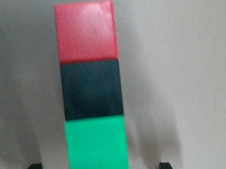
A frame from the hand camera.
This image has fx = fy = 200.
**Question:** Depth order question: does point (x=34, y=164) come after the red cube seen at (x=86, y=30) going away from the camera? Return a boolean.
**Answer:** true

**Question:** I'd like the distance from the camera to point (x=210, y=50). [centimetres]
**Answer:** 16.1cm

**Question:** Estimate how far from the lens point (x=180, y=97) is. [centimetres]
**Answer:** 15.8cm

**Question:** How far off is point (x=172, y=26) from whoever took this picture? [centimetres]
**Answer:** 16.1cm

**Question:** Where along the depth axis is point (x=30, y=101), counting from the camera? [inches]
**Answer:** 6.0in

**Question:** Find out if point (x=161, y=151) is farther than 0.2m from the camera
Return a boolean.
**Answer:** false

